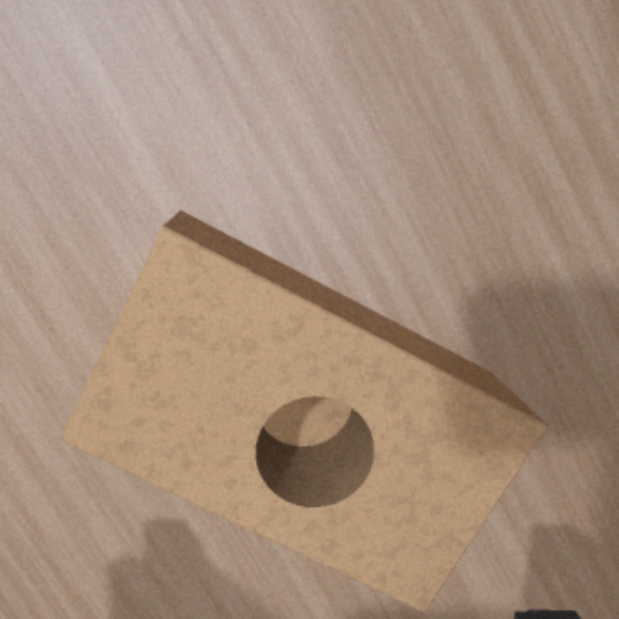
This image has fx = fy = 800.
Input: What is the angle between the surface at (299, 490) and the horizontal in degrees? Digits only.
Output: 90
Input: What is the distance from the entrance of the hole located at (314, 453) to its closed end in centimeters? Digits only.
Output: 3
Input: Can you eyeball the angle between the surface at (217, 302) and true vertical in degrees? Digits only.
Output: 90
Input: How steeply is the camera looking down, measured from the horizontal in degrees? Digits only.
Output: 78
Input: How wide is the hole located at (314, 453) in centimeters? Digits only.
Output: 2
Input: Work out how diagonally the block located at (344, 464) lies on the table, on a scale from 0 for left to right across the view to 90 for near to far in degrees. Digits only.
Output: 28
